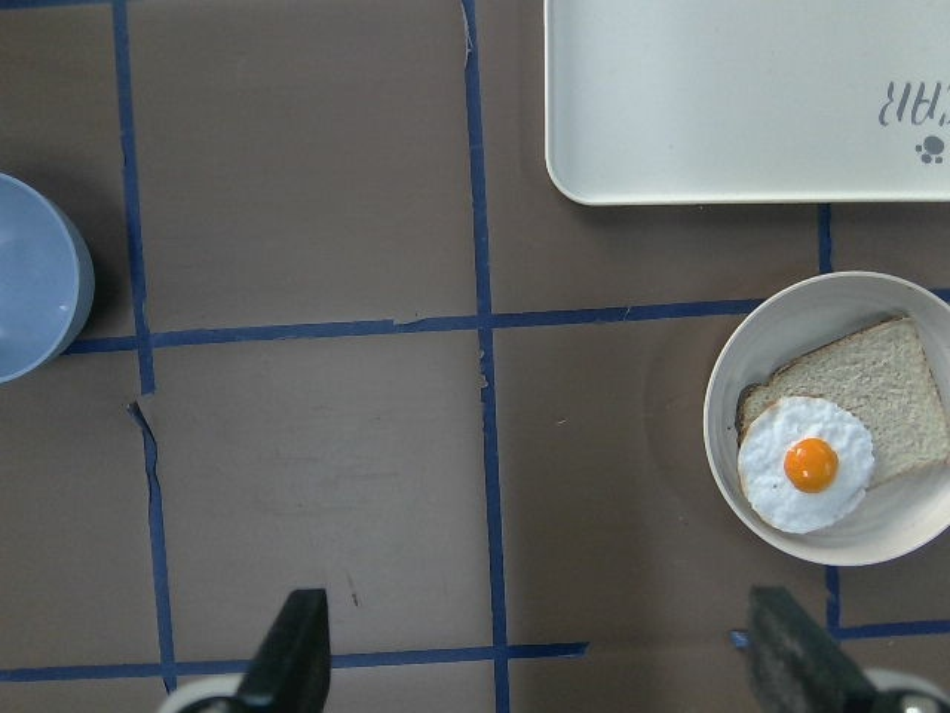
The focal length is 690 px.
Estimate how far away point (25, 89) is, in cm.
47.9
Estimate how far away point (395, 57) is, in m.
0.477
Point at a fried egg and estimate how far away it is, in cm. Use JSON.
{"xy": [806, 452], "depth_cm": 45.7}
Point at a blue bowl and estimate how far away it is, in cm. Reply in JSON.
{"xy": [48, 281], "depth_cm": 47.9}
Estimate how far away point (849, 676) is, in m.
0.111
